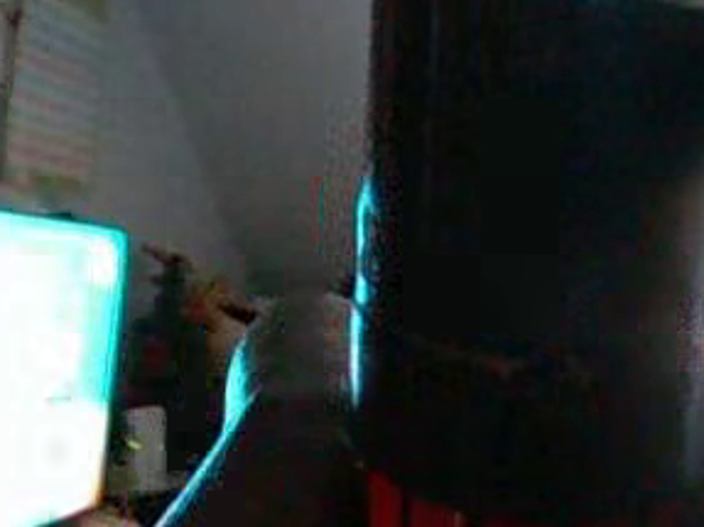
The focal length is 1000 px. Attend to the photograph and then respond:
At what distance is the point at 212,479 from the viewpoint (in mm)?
73

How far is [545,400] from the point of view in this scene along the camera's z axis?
0.057 meters

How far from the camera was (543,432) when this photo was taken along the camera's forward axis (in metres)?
0.057

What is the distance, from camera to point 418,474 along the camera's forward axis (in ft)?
0.193

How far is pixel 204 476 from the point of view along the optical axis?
78 millimetres

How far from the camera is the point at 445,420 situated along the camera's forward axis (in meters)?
0.057

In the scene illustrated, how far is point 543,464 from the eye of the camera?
58 mm

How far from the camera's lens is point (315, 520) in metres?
0.064
